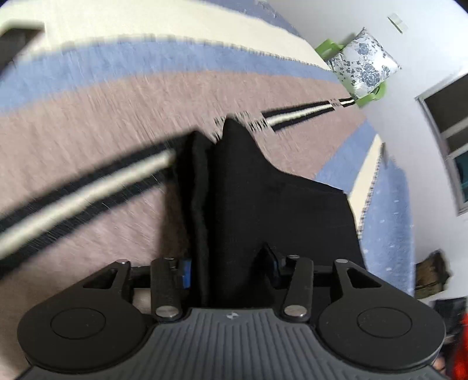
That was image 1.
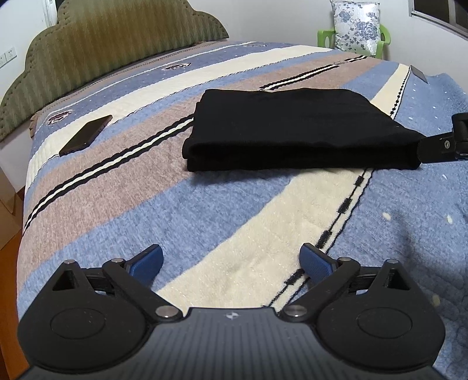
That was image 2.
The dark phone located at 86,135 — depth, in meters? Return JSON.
{"estimate_m": 0.352}
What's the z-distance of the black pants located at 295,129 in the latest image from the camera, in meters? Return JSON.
{"estimate_m": 0.203}
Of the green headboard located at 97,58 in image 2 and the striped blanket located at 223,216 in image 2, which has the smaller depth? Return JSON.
{"estimate": "striped blanket"}
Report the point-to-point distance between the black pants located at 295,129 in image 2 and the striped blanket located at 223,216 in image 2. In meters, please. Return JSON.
{"estimate_m": 0.112}
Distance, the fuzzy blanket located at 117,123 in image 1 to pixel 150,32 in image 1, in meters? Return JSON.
{"estimate_m": 0.184}
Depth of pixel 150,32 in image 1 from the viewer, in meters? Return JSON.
{"estimate_m": 0.233}
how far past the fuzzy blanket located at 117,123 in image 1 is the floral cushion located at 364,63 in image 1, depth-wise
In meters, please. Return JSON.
{"estimate_m": 0.953}
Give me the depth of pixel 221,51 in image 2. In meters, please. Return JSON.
{"estimate_m": 1.002}
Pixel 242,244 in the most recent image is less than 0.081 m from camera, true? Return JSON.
{"estimate": false}
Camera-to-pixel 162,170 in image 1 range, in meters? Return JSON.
{"estimate_m": 0.176}
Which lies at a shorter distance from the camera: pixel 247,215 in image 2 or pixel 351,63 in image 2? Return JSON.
{"estimate": "pixel 247,215 in image 2"}
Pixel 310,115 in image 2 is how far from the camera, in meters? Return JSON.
{"estimate_m": 0.235}
